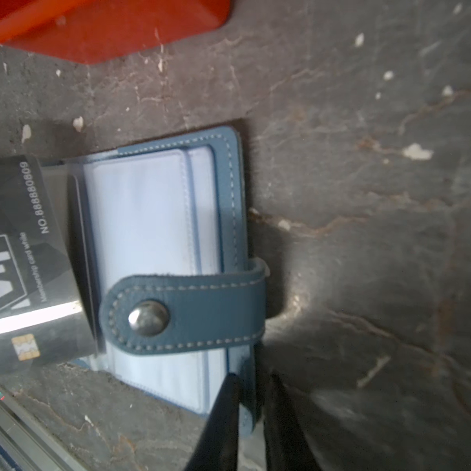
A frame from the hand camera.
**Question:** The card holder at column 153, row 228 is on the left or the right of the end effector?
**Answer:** Left.

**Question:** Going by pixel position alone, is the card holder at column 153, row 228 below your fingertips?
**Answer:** No.

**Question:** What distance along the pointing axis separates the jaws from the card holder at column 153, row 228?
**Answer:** Approximately 3.1 centimeters.

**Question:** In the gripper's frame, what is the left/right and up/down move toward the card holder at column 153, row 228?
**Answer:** 3.7 centimeters left / 4.4 centimeters up.

